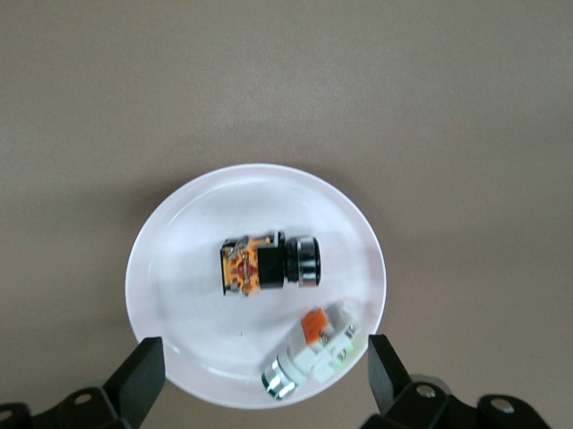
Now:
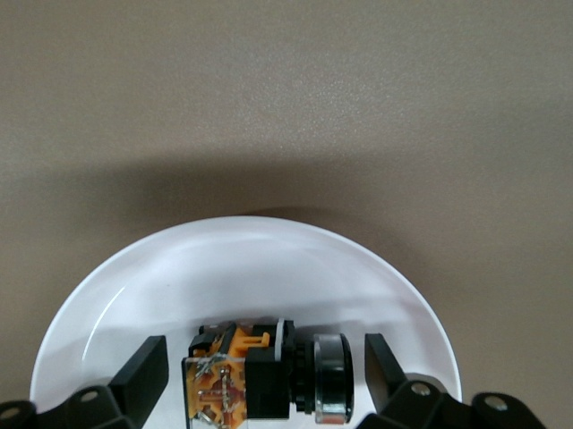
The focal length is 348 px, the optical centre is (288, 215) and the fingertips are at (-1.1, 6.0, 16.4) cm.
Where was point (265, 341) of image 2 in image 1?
[267, 241]
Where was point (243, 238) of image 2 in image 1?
[252, 180]
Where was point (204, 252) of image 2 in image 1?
[228, 190]
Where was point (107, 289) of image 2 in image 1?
[169, 215]
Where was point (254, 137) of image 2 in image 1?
[256, 119]
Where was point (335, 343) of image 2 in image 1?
[309, 241]
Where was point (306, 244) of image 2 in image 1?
[291, 183]
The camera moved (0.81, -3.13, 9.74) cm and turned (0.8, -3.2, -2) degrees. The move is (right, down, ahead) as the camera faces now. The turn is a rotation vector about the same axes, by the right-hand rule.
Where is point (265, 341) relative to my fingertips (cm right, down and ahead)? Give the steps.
In image 1: (267, 241)
Lens distortion: small
With the camera's turn undone = (267, 241) rotated by (-0.8, 3.2, 2) degrees = (285, 245)
Disparity in y = 245 - 341 = -96 px
Pixels from centre = 245 - 215 = 30 px
Depth = (focal length × move down - pixels from centre × move ahead) / disparity = (348 × (-3.13) - 30 × 9.74) / (-96) = (-1089.24 - 292.2) / (-96) = -1381.44 / (-96) = 14.4 cm
Right of the camera = (x - centre x) × depth / focal length = (265 - 288) × 14.4 / 348 = -1.0 cm
Down from the camera = (y - centre y) × depth / focal length = (341 - 215) × 14.4 / 348 = 5.2 cm
Offset = (right, down, depth) - fingertips = (-1.0, 5.2, 14.4) - (-1.1, 6.0, 16.4) = (0.1, -0.8, -2.0) cm
Between the fingers? yes
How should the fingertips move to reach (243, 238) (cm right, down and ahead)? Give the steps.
In image 1: (252, 180)
Lens distortion: small
With the camera's turn undone = (252, 180) rotated by (-0.8, 3.2, 2) degrees = (273, 184)
Disparity in y = 184 - 238 = -54 px
Pixels from centre = 184 - 215 = -31 px
Depth = (focal length × move down - pixels from centre × move ahead) / disparity = (348 × (-3.13) - (-31) × 9.74) / (-54) = (-1089.24 - (-301.94)) / (-54) = -787.3 / (-54) = 14.6 cm
Right of the camera = (x - centre x) × depth / focal length = (243 - 288) × 14.6 / 348 = -1.9 cm
Down from the camera = (y - centre y) × depth / focal length = (238 - 215) × 14.6 / 348 = 1.0 cm
Offset = (right, down, depth) - fingertips = (-1.9, 1.0, 14.6) - (-1.1, 6.0, 16.4) = (-0.8, -5.0, -1.8) cm
Between the fingers? no
